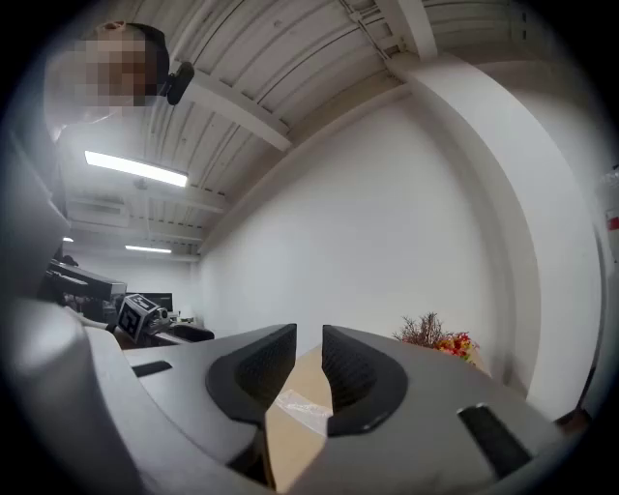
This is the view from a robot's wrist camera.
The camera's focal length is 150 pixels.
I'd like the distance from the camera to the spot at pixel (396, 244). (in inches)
33.6 in
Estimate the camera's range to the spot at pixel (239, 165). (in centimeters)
176.1 cm
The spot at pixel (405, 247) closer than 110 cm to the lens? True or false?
True
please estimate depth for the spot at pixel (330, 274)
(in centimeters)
110.8 cm
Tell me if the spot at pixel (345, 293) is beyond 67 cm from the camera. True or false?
True
